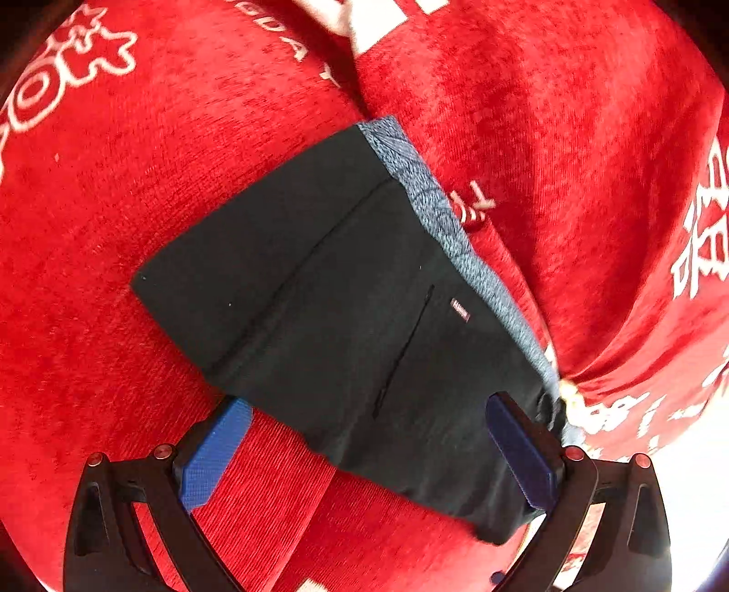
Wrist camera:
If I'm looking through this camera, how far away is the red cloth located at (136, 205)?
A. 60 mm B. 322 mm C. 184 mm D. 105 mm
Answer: D.
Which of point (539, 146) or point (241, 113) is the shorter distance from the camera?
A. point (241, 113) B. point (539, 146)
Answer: A.
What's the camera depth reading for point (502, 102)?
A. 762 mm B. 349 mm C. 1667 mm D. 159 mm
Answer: D.
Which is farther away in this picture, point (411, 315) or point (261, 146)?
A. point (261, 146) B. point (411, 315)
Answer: B.
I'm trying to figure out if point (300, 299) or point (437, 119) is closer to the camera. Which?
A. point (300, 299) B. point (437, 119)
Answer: A.
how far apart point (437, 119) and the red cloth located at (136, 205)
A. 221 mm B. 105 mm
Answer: A.
